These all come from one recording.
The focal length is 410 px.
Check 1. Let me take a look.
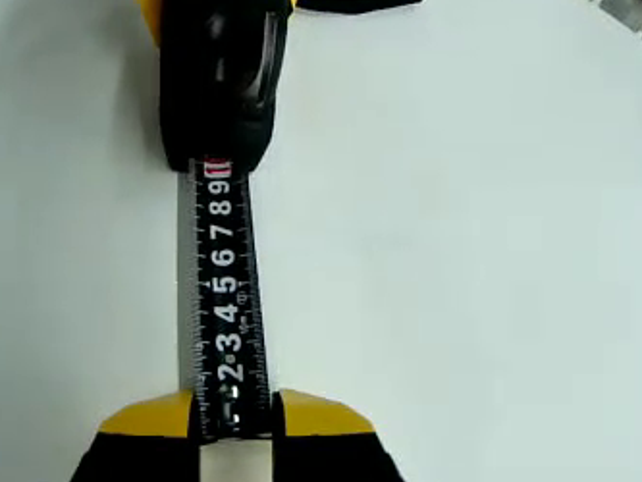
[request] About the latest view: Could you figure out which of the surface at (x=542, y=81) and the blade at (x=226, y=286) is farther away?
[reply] the surface at (x=542, y=81)
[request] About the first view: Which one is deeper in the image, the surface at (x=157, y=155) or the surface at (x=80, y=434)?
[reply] the surface at (x=157, y=155)
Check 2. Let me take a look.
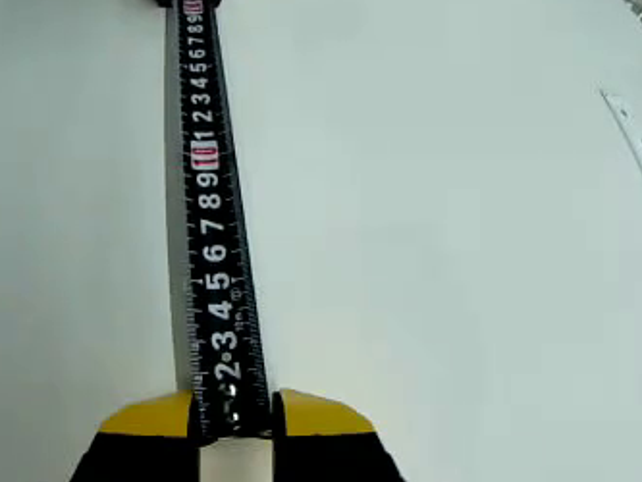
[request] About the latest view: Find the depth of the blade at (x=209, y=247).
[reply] 13.2 centimetres
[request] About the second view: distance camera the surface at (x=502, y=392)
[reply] 16.3 centimetres
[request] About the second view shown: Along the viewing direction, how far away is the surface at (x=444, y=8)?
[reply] 27.4 centimetres
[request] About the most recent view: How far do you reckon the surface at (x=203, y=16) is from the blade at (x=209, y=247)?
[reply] 12.5 centimetres
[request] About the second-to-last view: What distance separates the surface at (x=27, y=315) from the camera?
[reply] 11.6 centimetres
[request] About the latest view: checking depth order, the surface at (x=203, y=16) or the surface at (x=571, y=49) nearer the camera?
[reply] the surface at (x=203, y=16)
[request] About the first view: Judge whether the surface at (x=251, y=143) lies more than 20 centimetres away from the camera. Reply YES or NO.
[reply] NO
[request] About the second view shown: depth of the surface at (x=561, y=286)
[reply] 19.8 centimetres
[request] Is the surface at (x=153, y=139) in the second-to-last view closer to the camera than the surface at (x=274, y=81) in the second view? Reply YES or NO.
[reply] YES
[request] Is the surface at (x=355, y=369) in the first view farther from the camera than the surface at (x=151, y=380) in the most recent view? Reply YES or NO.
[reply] YES
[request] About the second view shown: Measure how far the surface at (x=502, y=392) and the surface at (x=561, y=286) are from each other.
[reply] 7.5 centimetres
